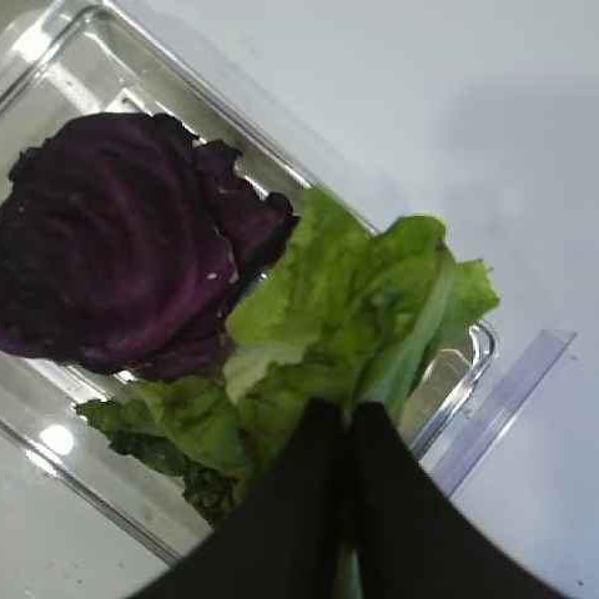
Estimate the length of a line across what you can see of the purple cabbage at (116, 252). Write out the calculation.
Actual span ≈ 10.2 cm
Opposite edges: (55, 359), (186, 131)
Span in the image = sqrt((186 - 55)^2 + (359 - 131)^2) = 263 px
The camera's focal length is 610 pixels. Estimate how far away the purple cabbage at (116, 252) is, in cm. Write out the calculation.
Depth = focal length * actual span / span in the image = 610 * 10.2 / 263 = 23.7 cm
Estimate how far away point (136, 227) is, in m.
0.220
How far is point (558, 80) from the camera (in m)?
0.289
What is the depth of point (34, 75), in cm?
25.8
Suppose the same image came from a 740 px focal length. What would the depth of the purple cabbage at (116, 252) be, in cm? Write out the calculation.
Depth = focal length * actual span / span in the image = 740 * 10.2 / 263 = 28.7 cm
